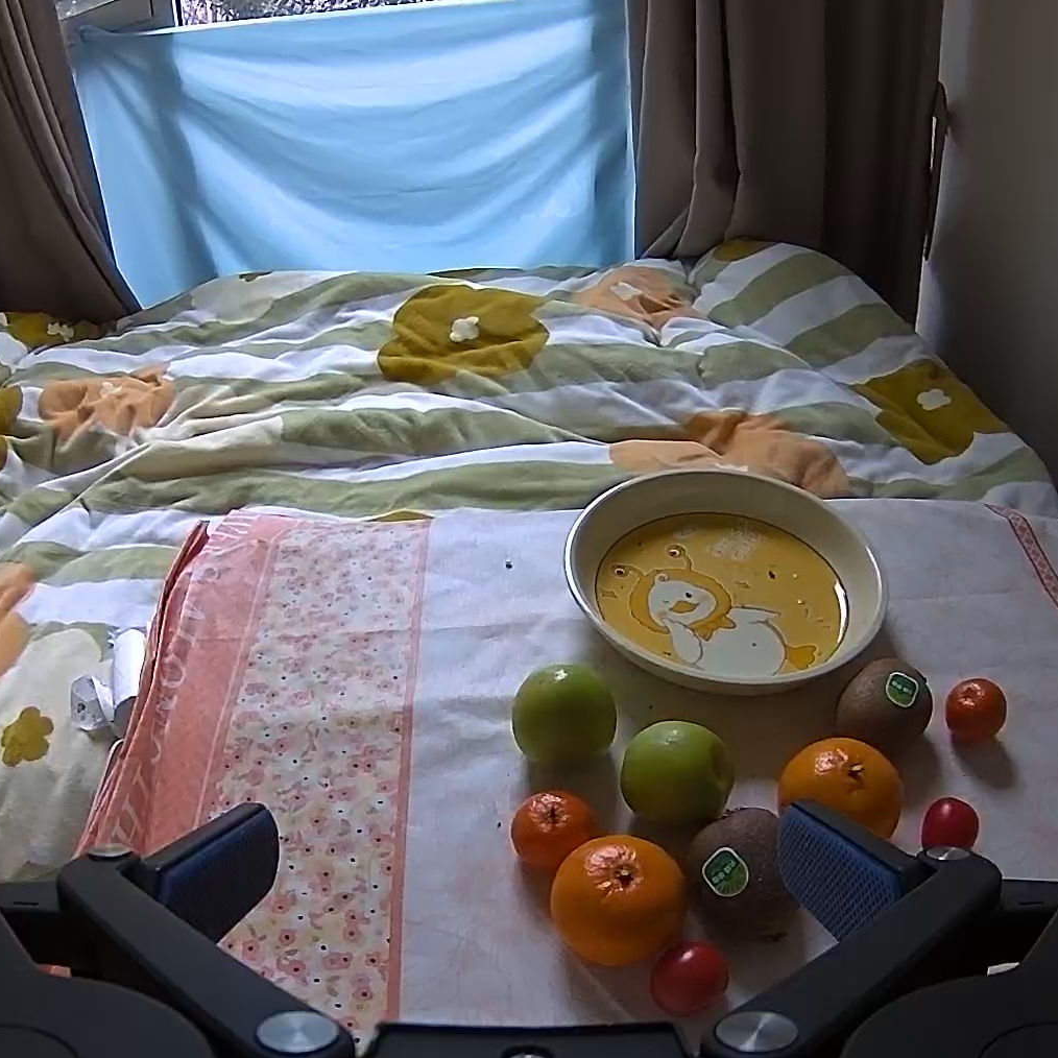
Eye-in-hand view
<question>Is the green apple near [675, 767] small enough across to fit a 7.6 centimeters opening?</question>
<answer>Yes.</answer>
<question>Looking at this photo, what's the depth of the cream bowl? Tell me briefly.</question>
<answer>52.4 centimeters from the camera.</answer>
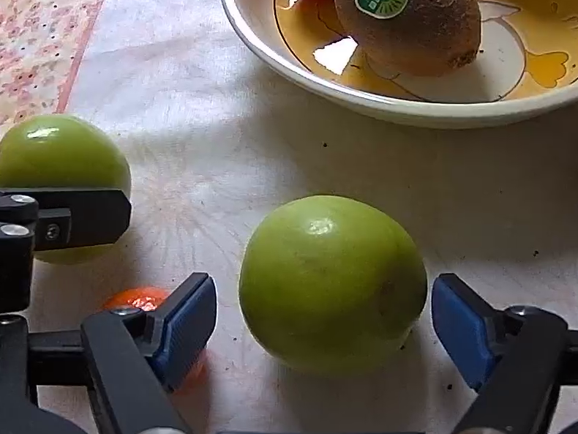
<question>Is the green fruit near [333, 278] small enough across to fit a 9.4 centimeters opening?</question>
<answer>Yes.</answer>
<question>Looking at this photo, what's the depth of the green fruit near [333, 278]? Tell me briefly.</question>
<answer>12.0 centimeters from the camera.</answer>
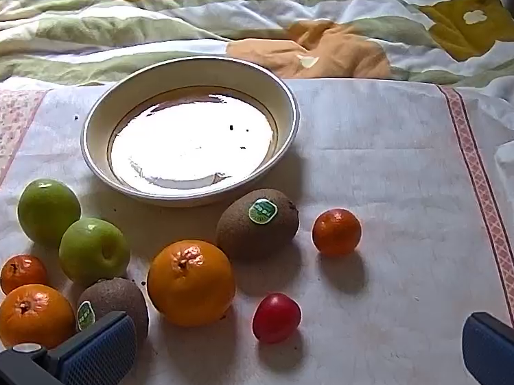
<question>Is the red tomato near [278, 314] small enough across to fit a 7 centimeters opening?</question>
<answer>Yes.</answer>
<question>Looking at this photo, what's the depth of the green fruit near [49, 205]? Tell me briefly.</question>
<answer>37.2 centimeters from the camera.</answer>
